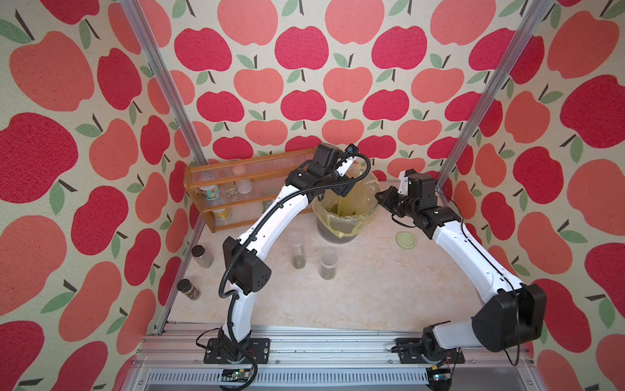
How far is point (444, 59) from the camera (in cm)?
84.7
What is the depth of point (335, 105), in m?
0.976
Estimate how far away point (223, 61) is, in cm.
84.2
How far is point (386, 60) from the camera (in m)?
0.853
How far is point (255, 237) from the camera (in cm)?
51.2
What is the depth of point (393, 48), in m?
0.824
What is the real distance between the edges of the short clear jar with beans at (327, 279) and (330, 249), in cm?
13.2
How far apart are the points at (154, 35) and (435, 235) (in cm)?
104.0
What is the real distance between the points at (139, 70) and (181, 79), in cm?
14.3
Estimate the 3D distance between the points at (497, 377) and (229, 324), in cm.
80.4
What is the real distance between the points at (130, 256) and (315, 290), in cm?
60.2
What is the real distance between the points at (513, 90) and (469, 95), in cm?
14.3
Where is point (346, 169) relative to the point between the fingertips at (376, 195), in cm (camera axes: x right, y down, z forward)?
-11.9, -7.2, -12.2
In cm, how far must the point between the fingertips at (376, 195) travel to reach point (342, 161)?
21.4
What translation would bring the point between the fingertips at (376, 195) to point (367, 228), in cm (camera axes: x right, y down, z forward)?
2.3, 13.7, 22.8
